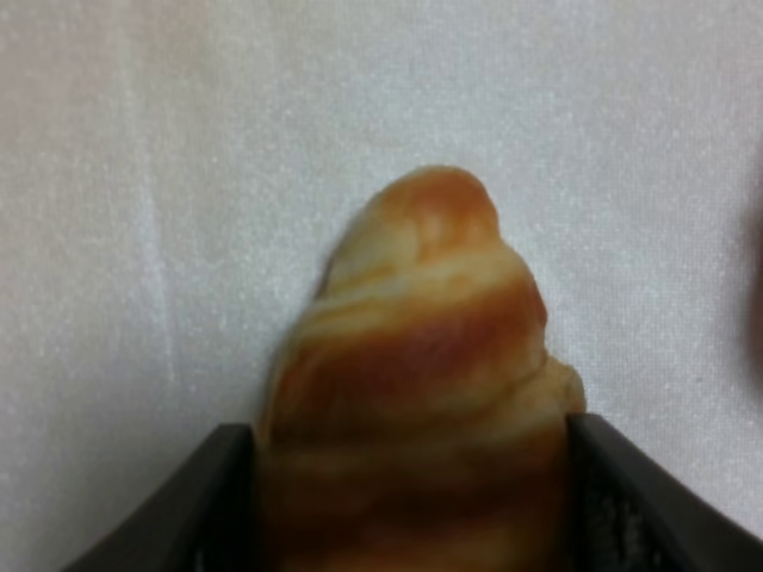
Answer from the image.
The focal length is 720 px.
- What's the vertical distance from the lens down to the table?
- About 13.2 centimetres.
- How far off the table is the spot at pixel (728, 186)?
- About 0.0 centimetres.
